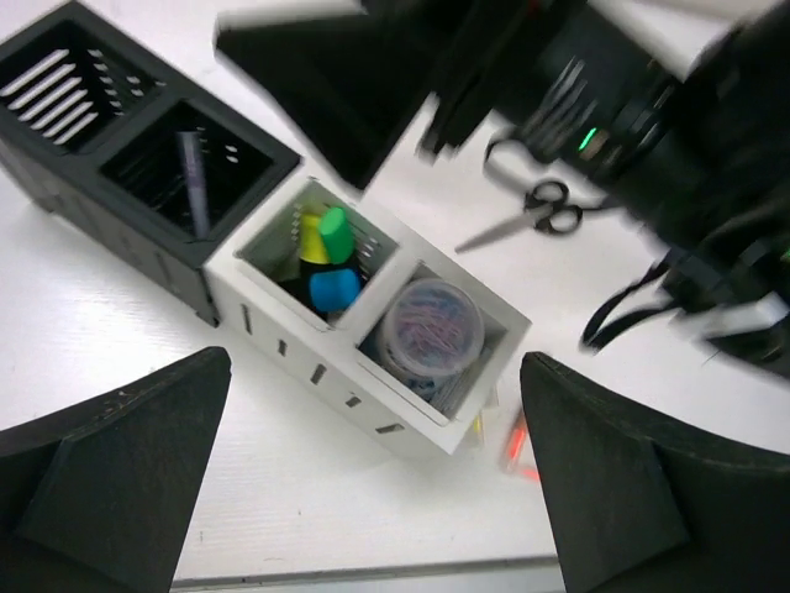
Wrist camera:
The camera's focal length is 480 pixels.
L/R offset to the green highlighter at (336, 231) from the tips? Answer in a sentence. Compared with the fingertips, the green highlighter at (336, 231) sits off to the side by 0.031 metres left.
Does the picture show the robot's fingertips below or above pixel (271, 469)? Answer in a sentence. The robot's fingertips appear above pixel (271, 469) in the picture.
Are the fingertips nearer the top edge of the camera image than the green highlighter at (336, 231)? No.
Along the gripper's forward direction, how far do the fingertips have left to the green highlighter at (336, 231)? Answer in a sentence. Only counting the approach direction, the green highlighter at (336, 231) is forward of the fingertip plane by 0.155 metres.
